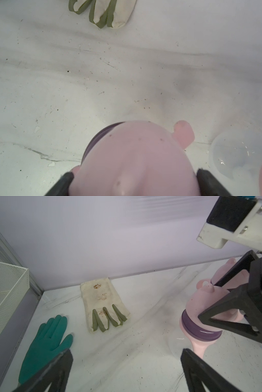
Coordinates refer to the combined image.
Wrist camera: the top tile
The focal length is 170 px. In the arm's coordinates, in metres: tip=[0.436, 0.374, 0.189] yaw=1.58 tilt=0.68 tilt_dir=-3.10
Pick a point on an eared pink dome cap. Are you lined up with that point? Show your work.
Eared pink dome cap: at (134, 166)
Going straight down, the gripper lands at: (136, 180)
Error right in the picture ~ 0.000 m
Error up in the picture ~ 0.012 m
Picture right, in the arm's axes = (cos(yaw), sin(yaw)) = (cos(1.58), sin(1.58)) = (-0.009, 1.000)
Picture up, in the arm's axes = (-sin(yaw), cos(yaw)) = (-1.000, -0.009)
Move = error right * picture right + error up * picture up = 0.000 * (-0.009, 1.000) + 0.012 * (-1.000, -0.009) = (-0.012, 0.000) m
Goal = tip + move = (0.436, 0.374) + (-0.012, 0.000) = (0.424, 0.374) m
Length of the move = sqrt((-0.012)**2 + 0.000**2) = 0.012 m
Lined up (within 0.02 m)? 0.012 < 0.02, so yes
